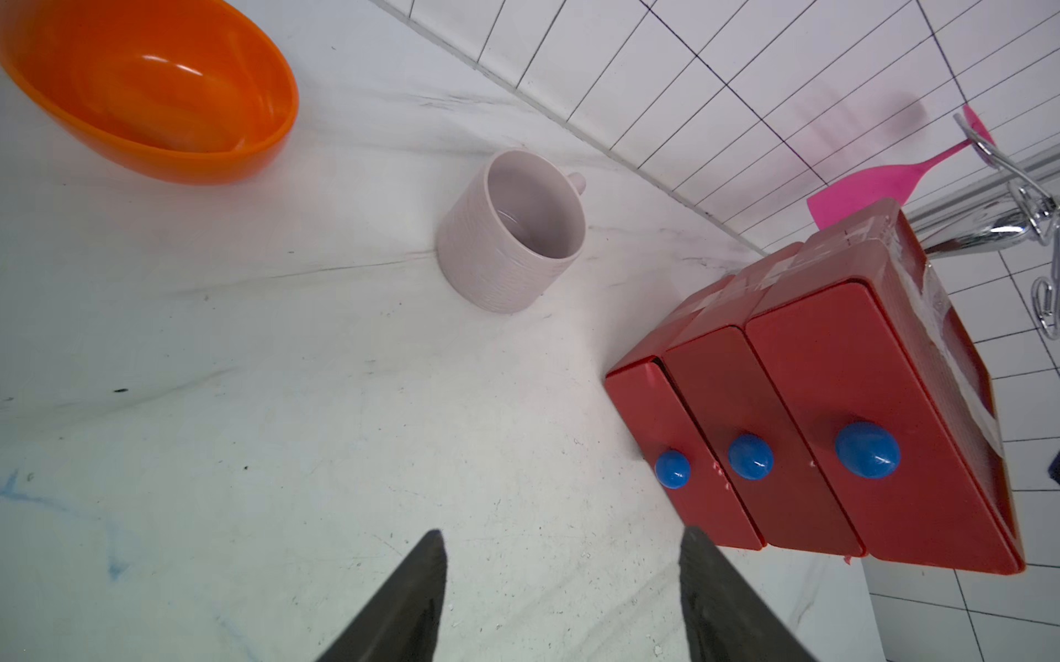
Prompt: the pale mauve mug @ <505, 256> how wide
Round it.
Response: I'd say 9 centimetres.

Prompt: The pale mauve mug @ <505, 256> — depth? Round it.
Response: It's roughly 26 centimetres from the lens.

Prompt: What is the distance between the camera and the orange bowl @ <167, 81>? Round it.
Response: Around 23 centimetres.

